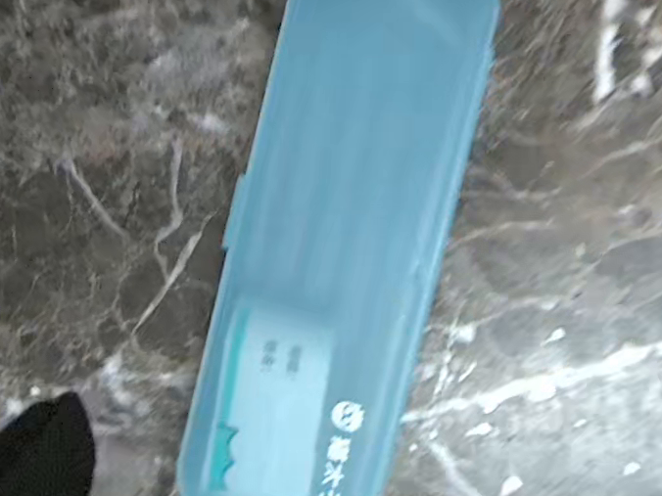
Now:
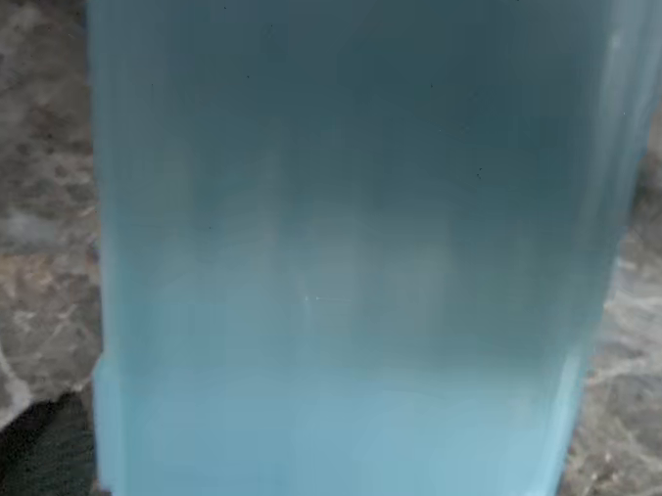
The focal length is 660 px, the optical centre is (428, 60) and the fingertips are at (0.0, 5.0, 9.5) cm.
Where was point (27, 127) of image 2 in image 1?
[228, 73]
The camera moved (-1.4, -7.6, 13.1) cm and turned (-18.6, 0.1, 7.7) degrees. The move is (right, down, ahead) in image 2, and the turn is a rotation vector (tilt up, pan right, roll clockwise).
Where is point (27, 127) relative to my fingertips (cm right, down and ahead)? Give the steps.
Match in image 1: (228, 73)
Lens distortion: small
Corrected for the turn = (228, 73) rotated by (18.6, -0.1, -7.7) degrees = (207, -118)
Shift in y = -118 − 127 = -245 px
Pixels from centre = -118 − 60 = -178 px
Depth = (focal length × move down − pixels from centre × move ahead) / shift = (660 × (-7.6) − (-178) × 13.1) / (-245) = (-5016 − (-2331.8)) / (-245) = -2684.2 / (-245) = 11.0 cm
Right of the camera = (x − centre x) × depth / focal length = (27 − 428) × 11.0 / 660 = -6.7 cm
Down from the camera = (y − centre y) × depth / focal length = (127 − 60) × 11.0 / 660 = 1.1 cm
Offset = (right, down, depth) − fingertips = (-6.7, 1.1, 11.0) − (0.0, 5.0, 9.5) = (-6.7, -3.9, 1.5) cm
Is that point where the fingertips would close? no
